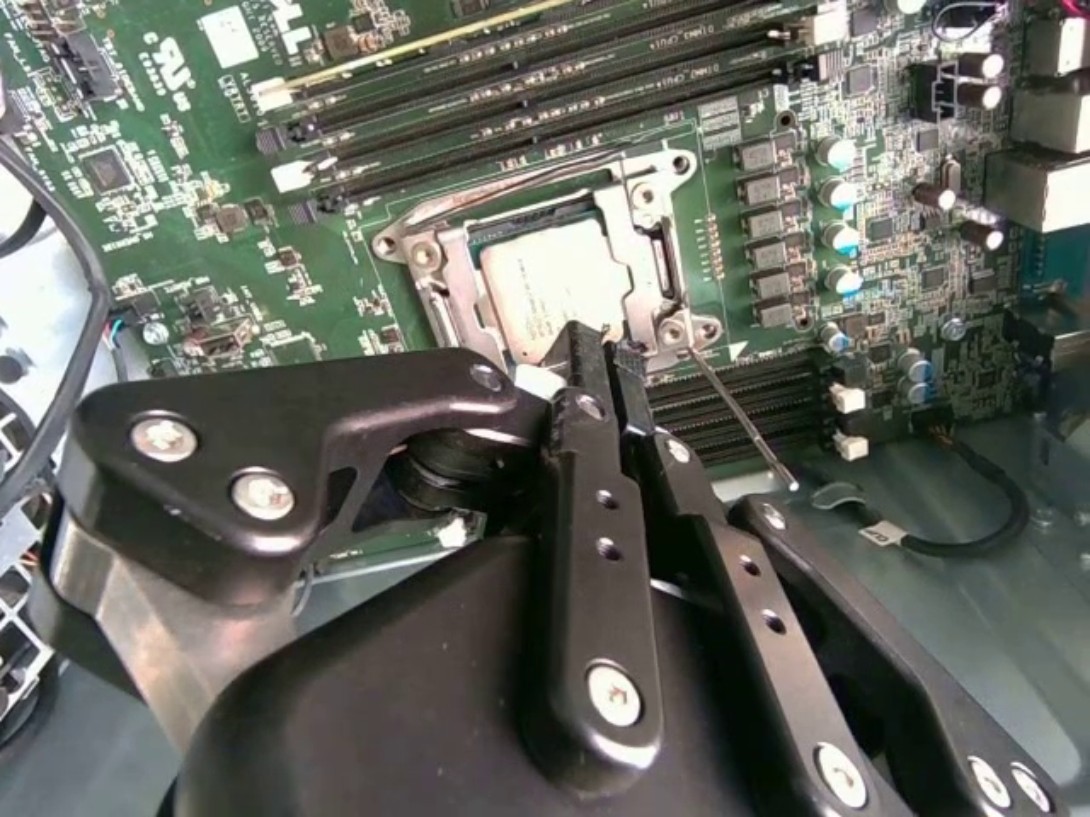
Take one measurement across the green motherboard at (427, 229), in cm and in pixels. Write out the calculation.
True size ≈ 29.5 cm
Opposite edges: (84, 229), (1017, 229)
Size in the image = 1017 - 84 = 933 px
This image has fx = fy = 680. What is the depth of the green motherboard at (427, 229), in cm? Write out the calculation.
Distance from the camera = focal length × true size / size in the image = 680 × 29.5 / 933 = 21.5 cm
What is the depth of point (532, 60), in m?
0.185
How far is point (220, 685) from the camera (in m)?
0.066
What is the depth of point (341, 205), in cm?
20.1
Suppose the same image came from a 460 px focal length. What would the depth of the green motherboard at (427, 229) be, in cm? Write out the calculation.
Distance from the camera = focal length × true size / size in the image = 460 × 29.5 / 933 = 14.5 cm
